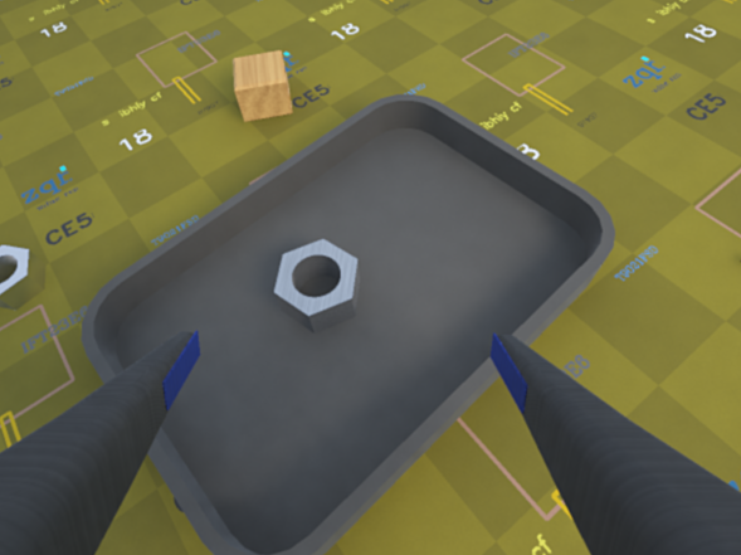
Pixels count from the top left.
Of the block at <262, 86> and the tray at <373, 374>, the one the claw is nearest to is the tray.
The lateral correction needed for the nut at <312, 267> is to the left.
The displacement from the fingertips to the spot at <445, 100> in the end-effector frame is 2.3 inches right, 2.7 inches up and 6.4 inches forward.
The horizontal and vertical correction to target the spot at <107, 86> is 6.1 inches left and 3.1 inches up.
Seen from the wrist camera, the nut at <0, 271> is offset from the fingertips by 6.5 inches left.
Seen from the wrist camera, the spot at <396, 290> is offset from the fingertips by 0.9 inches right.
